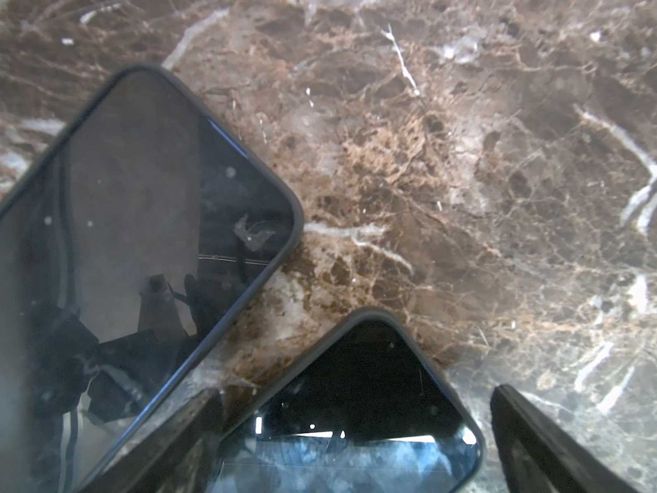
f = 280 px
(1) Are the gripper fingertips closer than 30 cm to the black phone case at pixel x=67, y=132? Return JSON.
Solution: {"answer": true}
